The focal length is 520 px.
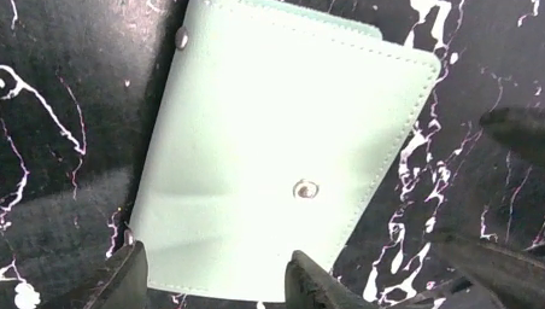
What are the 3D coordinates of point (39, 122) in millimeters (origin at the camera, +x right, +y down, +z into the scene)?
(-70, -10, 150)

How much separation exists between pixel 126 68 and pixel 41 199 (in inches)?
2.01

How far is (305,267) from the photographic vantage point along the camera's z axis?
4.77 inches

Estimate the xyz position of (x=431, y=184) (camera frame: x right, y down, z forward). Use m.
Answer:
(0.075, 0.015, 0.259)

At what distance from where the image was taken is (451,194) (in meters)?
0.272

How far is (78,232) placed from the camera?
0.573ft

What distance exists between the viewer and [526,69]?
0.822ft

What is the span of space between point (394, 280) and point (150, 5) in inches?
8.02

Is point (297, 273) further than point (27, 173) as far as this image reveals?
No

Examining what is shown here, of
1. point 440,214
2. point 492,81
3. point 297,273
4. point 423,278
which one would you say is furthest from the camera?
point 423,278

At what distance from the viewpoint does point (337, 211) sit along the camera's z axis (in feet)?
0.609

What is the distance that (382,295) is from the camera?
0.945 ft

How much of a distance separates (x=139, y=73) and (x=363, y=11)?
82mm

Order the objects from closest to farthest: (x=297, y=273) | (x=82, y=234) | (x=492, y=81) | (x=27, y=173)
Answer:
1. (x=297, y=273)
2. (x=27, y=173)
3. (x=82, y=234)
4. (x=492, y=81)

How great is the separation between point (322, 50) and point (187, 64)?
39 mm

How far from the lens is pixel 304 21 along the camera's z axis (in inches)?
5.86

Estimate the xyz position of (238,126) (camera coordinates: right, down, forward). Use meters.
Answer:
(-0.011, -0.008, 0.160)

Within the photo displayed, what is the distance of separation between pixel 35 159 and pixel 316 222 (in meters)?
0.097

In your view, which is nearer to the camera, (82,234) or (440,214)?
(82,234)

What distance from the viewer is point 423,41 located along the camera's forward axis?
21.1 centimetres

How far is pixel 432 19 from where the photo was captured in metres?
0.208
